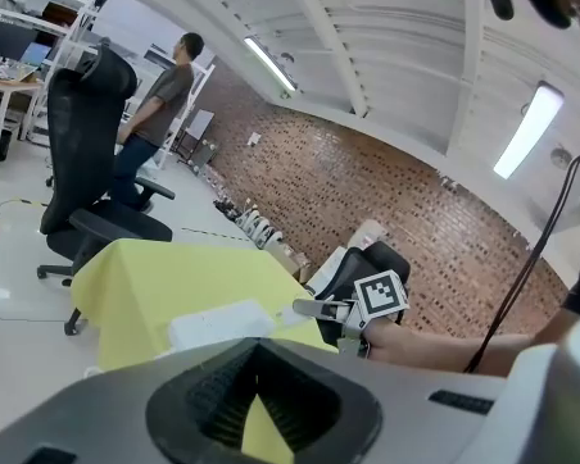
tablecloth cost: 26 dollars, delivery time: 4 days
[request] What's the z-distance of pixel x=375, y=186 from the camera? A rough figure will do.
[reply] Approx. 2.6 metres
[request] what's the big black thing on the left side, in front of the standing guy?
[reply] it's a black office chair with armrests and a headrest.
[request] Is pixel x=303, y=100 or is the strip at x=217, y=324 the farther one from the camera?
[reply] Pixel x=303, y=100
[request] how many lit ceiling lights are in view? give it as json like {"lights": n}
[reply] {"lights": 2}
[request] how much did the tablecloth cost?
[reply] the tablecloth cost 26 dollars.
[request] Estimate the distance between the camera and pixel x=398, y=258. A rough figure will do.
[reply] Approx. 1.2 metres
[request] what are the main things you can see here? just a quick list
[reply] office chairs, a covered table, a brick wall, ceiling lights, people
